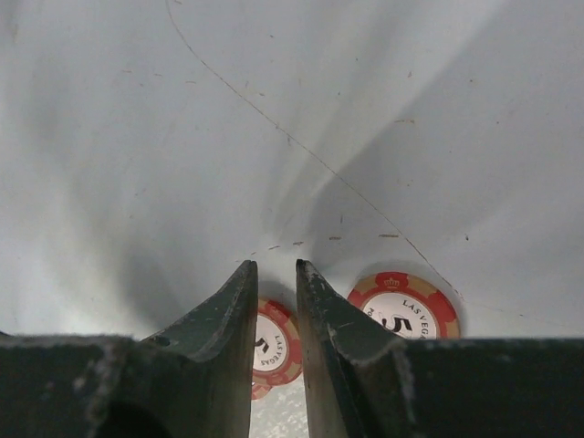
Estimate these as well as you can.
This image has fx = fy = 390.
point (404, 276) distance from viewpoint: 13.2 cm
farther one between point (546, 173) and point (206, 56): point (206, 56)
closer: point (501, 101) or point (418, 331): point (501, 101)
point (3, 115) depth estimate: 21.4 cm
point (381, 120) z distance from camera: 12.3 cm
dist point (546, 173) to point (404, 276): 5.0 cm
